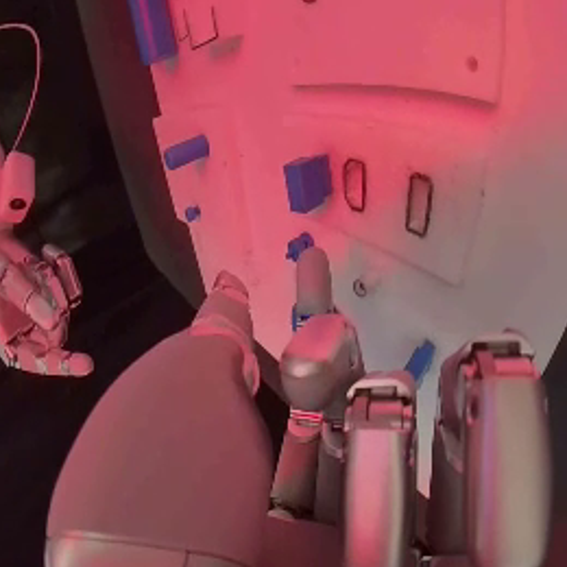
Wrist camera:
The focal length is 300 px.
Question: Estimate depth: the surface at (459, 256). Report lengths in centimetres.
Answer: 12.7 centimetres

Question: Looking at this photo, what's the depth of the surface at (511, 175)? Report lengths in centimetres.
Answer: 10.0 centimetres

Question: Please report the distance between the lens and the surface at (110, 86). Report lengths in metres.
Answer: 0.394 metres

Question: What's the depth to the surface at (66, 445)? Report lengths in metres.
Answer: 0.589 metres

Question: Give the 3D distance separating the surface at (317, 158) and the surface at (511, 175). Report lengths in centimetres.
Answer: 9.5 centimetres

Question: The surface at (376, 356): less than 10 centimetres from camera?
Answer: nope

